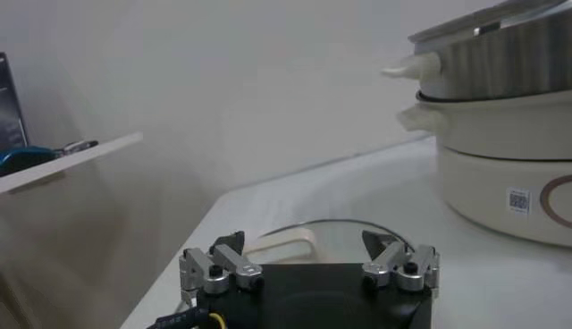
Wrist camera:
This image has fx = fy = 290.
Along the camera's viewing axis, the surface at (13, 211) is 852 mm out.
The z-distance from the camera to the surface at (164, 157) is 754 mm.
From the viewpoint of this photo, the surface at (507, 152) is 265 mm away.
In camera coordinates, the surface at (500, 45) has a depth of 232 mm.
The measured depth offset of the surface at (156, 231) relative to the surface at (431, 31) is 534 mm.
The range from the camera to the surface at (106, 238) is 848 mm.
